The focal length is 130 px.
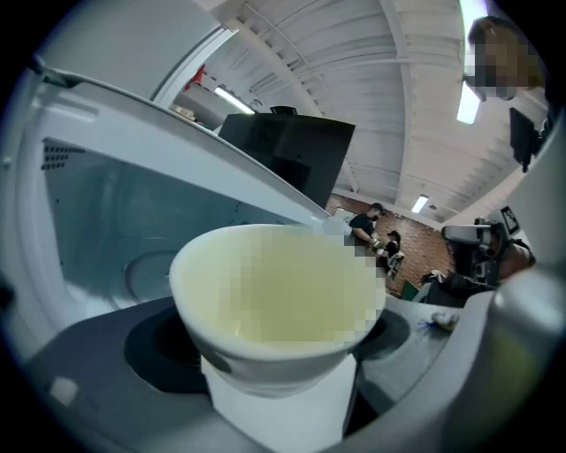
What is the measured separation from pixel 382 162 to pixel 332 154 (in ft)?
8.952

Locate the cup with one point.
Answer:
(274,291)

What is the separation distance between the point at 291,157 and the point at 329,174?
0.964ft

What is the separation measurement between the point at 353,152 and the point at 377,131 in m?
0.966

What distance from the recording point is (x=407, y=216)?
337.7 cm

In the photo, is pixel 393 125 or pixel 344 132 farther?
pixel 393 125

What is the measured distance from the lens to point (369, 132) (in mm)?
1910

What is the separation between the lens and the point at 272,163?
92.7 cm

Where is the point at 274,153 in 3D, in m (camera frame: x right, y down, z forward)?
(-0.072, -0.536, 0.922)

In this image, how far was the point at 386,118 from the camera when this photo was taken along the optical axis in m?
1.409

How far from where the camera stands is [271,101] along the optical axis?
2.132 metres

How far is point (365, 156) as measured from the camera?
261.3 centimetres

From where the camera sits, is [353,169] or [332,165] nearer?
[332,165]

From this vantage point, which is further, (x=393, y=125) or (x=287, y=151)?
(x=393, y=125)

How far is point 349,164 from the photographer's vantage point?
328.2 cm

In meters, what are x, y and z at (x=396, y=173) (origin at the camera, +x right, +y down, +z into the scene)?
(2.671, -1.225, 2.497)

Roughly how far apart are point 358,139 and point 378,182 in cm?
169.3

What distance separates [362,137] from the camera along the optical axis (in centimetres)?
213.6
